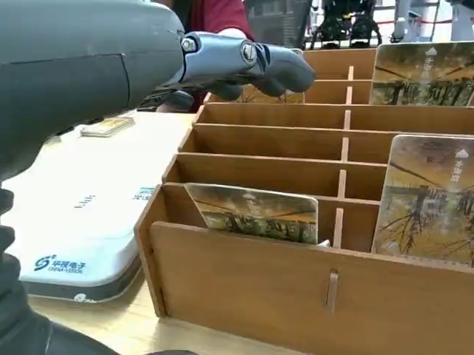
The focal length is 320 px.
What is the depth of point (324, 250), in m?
0.127
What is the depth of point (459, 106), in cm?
17.2
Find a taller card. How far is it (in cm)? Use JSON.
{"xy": [426, 73], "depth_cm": 16.8}
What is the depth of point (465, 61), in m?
0.161
